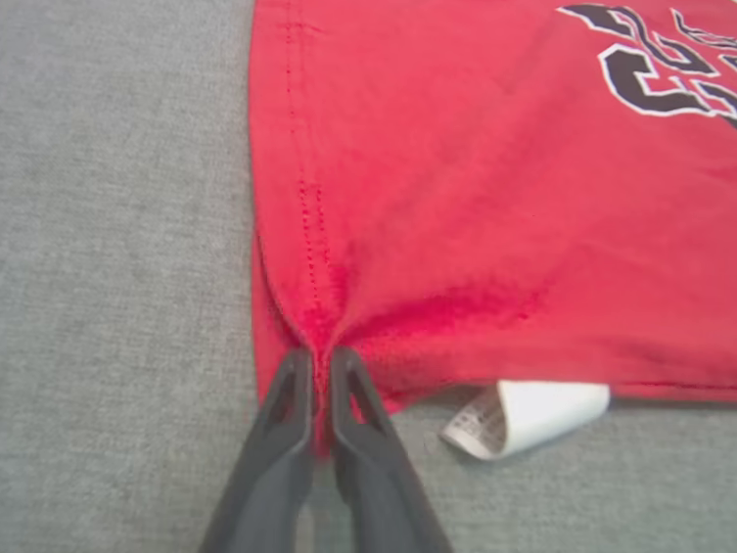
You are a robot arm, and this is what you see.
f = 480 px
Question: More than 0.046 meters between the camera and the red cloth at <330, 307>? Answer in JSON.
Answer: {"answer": true}

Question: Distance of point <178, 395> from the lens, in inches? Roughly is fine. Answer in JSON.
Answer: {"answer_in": 4}

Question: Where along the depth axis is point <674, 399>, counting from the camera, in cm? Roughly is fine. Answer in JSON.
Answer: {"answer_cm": 12}

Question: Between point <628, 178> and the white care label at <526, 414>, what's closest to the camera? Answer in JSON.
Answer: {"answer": "white care label at <526, 414>"}

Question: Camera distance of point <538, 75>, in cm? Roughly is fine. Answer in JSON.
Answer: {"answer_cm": 18}

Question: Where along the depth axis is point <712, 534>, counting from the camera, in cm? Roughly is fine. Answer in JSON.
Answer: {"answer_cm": 11}

